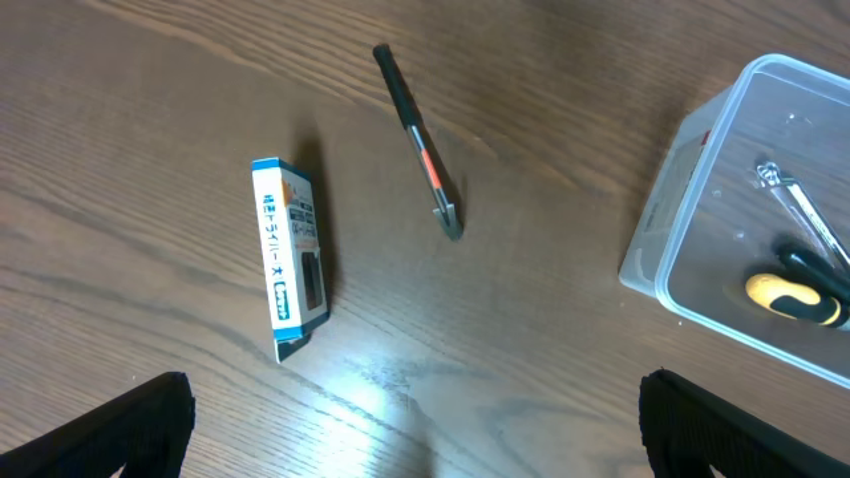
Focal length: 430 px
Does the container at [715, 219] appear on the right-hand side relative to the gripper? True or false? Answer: True.
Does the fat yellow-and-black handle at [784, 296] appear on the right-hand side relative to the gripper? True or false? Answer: True.
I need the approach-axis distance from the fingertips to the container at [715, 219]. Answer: ~275 mm.
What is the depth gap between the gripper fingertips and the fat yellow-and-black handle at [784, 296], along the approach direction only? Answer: ~216 mm.
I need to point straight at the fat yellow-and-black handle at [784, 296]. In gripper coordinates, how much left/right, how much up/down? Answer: Right 285 mm; down 119 mm.
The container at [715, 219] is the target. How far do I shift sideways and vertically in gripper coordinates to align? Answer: Right 253 mm; down 78 mm.
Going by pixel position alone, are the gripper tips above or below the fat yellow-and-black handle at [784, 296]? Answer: Below.
